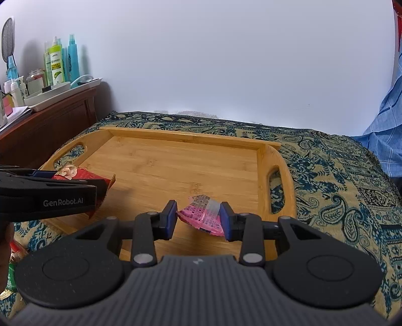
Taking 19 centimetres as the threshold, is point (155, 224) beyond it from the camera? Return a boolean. False
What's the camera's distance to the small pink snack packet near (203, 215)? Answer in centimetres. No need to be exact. 14
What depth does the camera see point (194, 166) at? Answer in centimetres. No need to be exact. 28
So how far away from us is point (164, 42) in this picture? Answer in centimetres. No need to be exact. 47
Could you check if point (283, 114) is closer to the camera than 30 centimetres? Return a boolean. False
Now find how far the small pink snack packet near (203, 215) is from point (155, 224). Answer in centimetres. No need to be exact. 5
